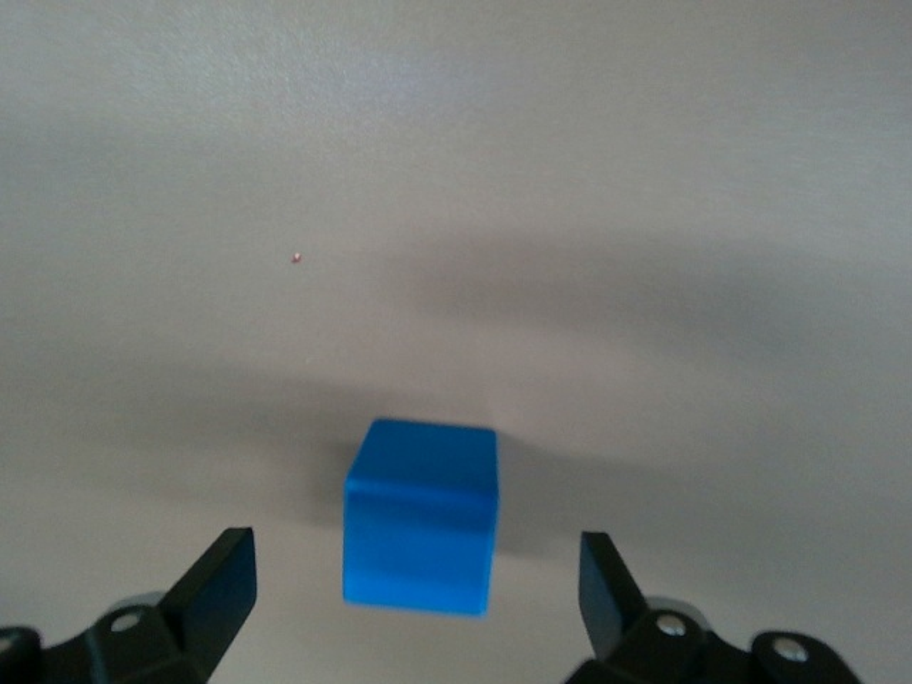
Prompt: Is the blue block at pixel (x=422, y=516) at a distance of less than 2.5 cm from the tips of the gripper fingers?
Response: Yep

